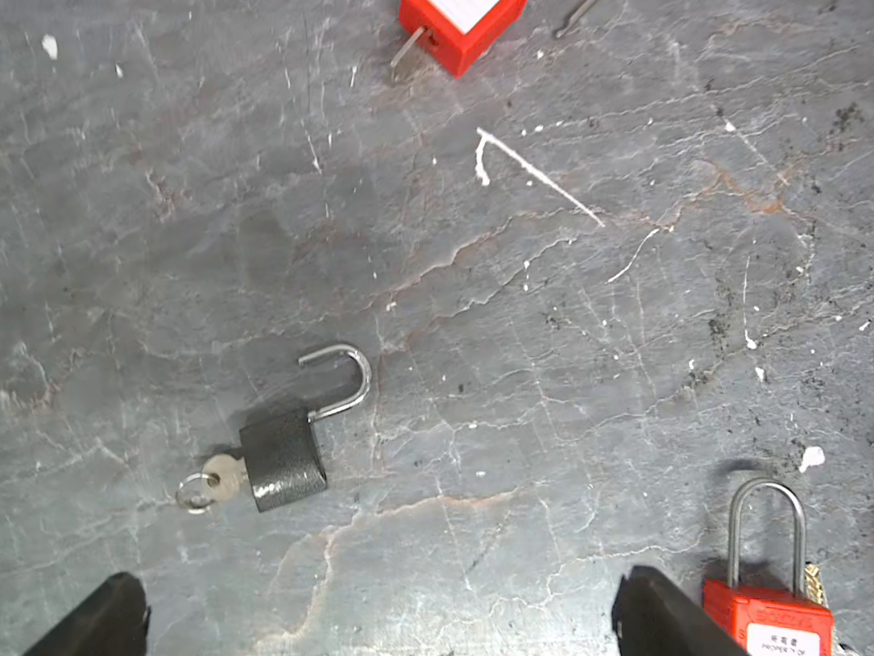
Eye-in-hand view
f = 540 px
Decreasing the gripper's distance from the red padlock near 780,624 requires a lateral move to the right.
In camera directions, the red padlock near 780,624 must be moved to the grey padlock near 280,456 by 18.9 cm to the left, 5.6 cm up and 1.2 cm forward.
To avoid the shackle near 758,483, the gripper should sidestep left.
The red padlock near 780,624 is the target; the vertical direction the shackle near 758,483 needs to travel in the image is down.
